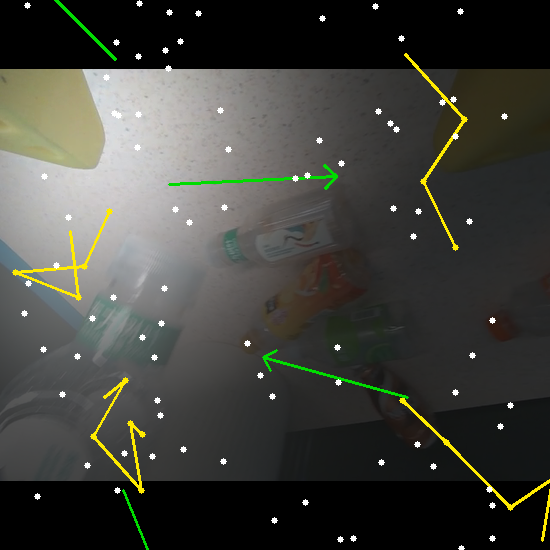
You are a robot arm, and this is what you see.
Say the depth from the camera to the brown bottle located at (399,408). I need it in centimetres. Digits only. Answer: 43.3
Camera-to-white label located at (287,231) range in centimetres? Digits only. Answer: 31.9
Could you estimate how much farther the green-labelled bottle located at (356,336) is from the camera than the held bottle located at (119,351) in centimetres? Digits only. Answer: 25.4
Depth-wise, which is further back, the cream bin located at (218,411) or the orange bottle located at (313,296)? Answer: cream bin
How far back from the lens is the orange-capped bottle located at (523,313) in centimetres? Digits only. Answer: 33.2
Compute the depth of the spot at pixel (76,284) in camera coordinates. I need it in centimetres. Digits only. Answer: 54.7
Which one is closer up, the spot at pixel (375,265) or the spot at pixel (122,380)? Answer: spot at pixel (122,380)
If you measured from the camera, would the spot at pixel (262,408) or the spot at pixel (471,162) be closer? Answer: spot at pixel (471,162)
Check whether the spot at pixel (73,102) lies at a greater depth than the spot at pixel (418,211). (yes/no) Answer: No.
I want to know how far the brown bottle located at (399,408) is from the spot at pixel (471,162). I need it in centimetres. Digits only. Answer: 42.1
